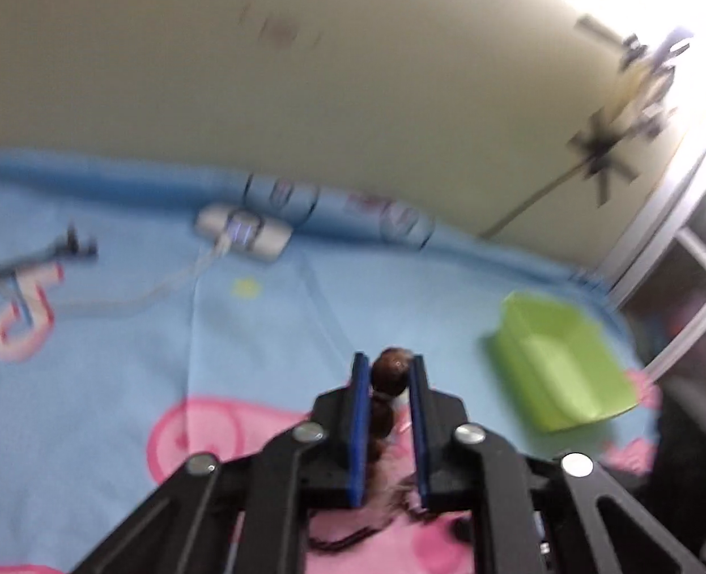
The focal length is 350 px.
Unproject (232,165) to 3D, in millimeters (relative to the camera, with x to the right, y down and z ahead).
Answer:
(-132, -129, 346)

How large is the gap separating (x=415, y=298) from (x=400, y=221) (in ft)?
0.33

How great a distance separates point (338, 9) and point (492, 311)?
39.3cm

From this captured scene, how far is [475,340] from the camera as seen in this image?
36.6 centimetres

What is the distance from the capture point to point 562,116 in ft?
1.25

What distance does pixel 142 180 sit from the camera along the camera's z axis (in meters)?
0.30

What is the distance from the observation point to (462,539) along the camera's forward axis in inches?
7.41

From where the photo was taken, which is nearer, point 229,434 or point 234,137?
point 229,434

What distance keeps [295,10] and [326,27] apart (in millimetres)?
36

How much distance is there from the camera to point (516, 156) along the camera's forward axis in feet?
1.37

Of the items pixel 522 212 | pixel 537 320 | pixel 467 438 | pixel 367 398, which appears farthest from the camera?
pixel 522 212

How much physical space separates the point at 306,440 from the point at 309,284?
264 mm

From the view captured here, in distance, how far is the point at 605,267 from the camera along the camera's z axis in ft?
2.11

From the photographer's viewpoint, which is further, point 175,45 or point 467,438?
point 175,45

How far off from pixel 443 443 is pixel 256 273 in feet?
0.89

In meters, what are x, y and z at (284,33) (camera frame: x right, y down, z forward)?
(-0.071, -0.238, 0.263)

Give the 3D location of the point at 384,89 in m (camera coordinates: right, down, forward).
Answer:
(0.029, -0.208, 0.327)

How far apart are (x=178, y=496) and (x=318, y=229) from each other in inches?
13.82

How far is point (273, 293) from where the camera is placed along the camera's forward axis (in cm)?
30.9

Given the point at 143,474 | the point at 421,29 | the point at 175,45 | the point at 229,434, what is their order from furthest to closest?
the point at 421,29 > the point at 175,45 > the point at 229,434 > the point at 143,474

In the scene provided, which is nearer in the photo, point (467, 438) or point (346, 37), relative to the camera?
point (467, 438)

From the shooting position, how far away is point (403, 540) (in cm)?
18.0

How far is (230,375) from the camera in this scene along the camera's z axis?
0.23m
